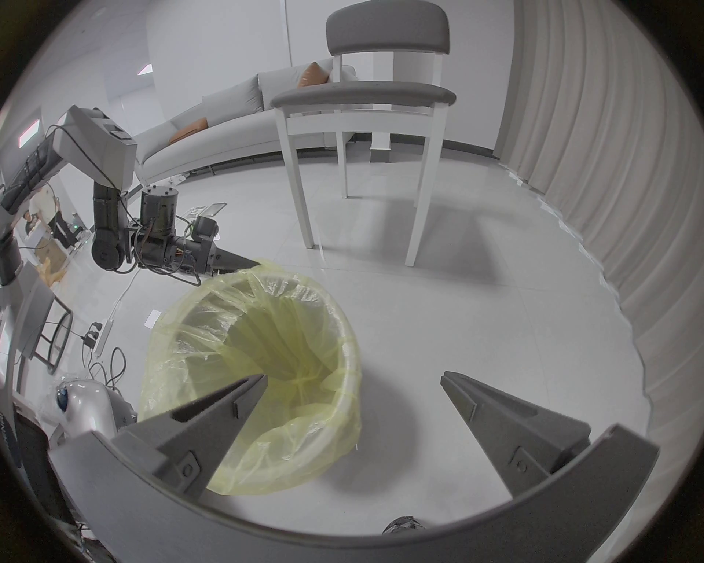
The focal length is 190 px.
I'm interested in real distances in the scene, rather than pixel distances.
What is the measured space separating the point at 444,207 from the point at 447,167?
673 millimetres

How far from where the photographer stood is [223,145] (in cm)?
111.6

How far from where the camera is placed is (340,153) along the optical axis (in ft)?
2.271

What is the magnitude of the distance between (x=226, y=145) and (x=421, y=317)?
1.755m

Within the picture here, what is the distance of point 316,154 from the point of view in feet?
4.569

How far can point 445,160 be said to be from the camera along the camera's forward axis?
50.66 inches

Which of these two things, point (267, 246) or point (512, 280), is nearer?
point (512, 280)

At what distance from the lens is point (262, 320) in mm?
245

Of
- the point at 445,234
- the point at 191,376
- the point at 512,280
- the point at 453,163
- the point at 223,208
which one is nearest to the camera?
the point at 191,376

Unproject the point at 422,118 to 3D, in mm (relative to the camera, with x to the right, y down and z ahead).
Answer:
(131, -298, 267)

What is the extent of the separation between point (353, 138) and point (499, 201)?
1513 millimetres

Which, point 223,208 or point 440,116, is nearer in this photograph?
point 440,116

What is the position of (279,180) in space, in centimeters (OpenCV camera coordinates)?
(-44.9, -63.1, 106.6)

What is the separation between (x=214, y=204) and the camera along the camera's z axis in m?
0.949

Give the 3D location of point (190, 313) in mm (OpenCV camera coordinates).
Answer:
(-207, 41, 199)

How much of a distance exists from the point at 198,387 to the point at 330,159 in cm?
155.2

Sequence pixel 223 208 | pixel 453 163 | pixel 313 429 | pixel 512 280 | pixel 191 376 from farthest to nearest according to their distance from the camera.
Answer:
pixel 453 163
pixel 223 208
pixel 512 280
pixel 191 376
pixel 313 429

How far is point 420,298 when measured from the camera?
1.592 ft

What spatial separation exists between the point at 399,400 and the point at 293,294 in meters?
0.297

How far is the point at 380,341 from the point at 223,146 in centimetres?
175.7

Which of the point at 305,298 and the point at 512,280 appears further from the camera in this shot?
the point at 512,280

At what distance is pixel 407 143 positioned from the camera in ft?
5.374

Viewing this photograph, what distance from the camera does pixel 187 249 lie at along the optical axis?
0.252 meters
